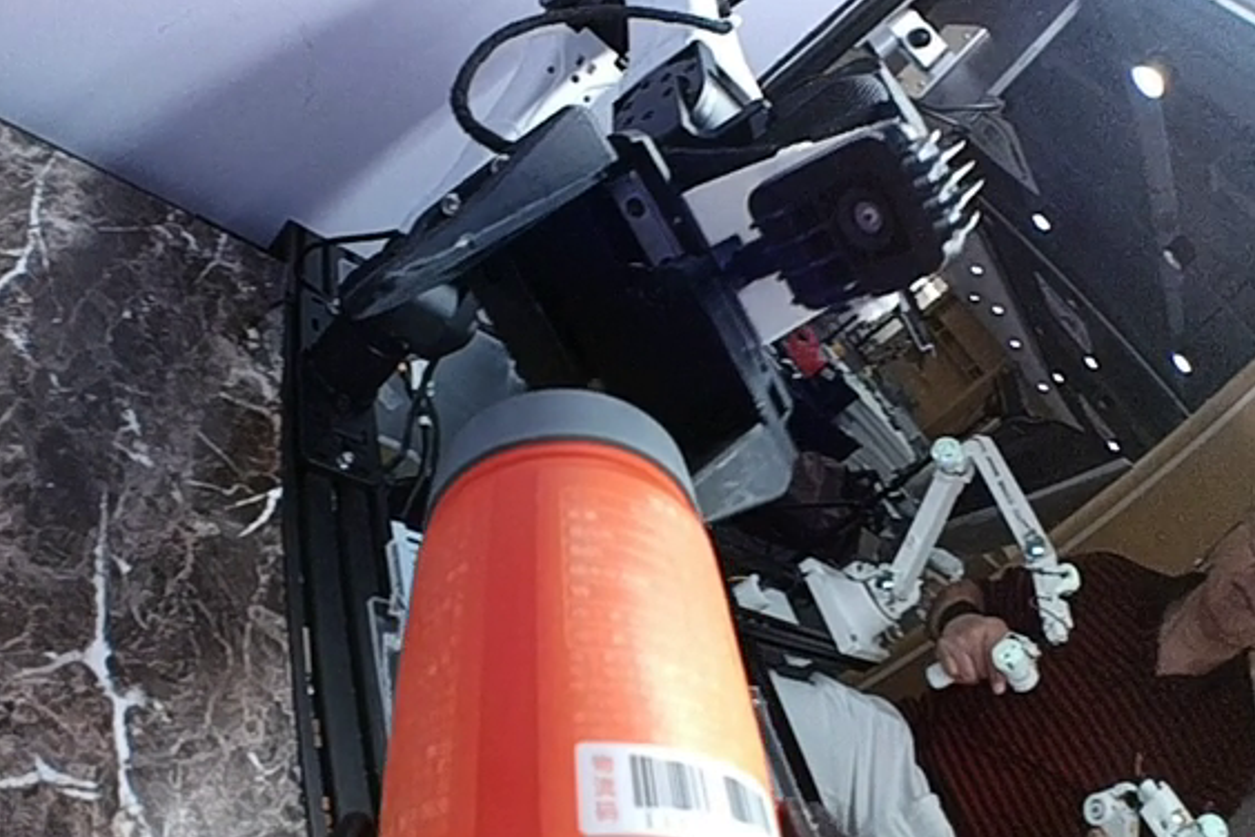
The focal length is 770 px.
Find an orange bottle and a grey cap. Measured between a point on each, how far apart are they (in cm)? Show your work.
Orange bottle: pixel (579, 809), depth ≈ 6.9 cm
Grey cap: pixel (539, 417), depth ≈ 13.1 cm
Gap across the image ≈ 4.1 cm
Depth gap = 13.1 - 6.9 = 6.2 cm
Distance = sqrt(gap across the image^2 + depth gap^2) = sqrt(4.1^2 + 6.2^2) = 7.4 cm
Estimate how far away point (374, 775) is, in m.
0.387
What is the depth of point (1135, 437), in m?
4.038
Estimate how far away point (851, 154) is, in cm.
15.8
